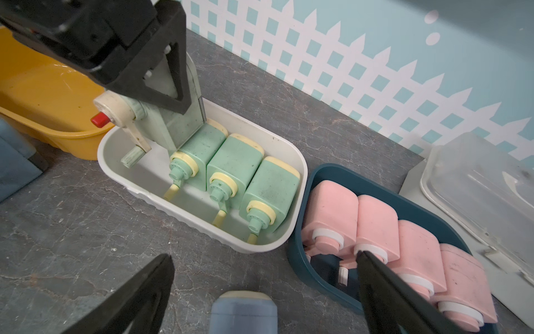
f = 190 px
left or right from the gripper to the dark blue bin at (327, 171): right
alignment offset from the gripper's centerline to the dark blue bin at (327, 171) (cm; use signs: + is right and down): [10, 5]
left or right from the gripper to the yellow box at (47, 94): left
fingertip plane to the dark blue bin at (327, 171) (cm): 19
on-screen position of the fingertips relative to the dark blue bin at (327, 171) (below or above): below
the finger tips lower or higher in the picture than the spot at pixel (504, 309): higher
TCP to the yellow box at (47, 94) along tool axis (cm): 25
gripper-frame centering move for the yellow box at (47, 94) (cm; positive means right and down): [-35, -4]
